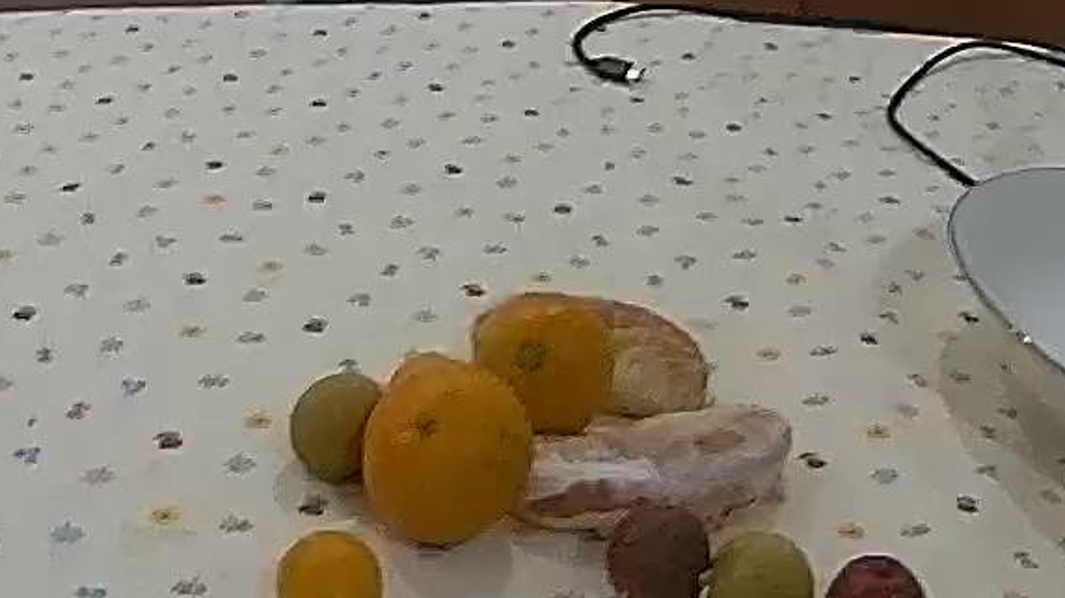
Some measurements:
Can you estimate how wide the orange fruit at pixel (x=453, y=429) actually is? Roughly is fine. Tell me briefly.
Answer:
roughly 4 cm
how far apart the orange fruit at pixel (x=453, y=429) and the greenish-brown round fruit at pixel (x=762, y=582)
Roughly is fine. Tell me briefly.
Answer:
8 cm or so.
